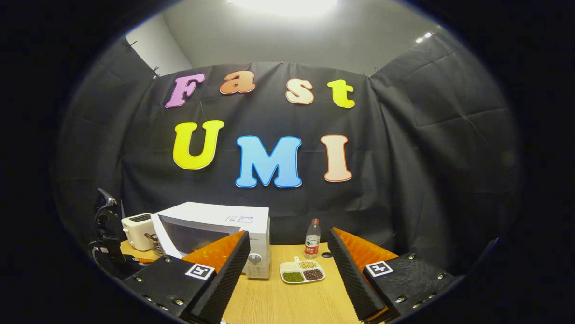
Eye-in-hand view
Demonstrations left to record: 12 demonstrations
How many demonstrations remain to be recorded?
There are 12 demonstrations left to record.
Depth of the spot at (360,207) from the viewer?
79.3 centimeters
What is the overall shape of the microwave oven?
A rectangular box.
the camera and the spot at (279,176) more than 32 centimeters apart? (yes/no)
Yes
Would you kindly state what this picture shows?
The picture shows a gripper facing a wooden table with a microwave oven, a bottle and a divided dish, in front of a black curtain decorated with colourful letters.
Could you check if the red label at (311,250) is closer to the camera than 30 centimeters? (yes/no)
No
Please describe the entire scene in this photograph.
A wide-angle view shows a wooden table holding a white microwave oven, a bottle and a divided dish with different contents in its sections. Behind the table hangs a dark curtain bearing colourful letters that read "Fast UMI". Two gripper fingers with orange inner faces and square printed markers extend into the foreground.
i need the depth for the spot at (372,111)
90.8 centimeters
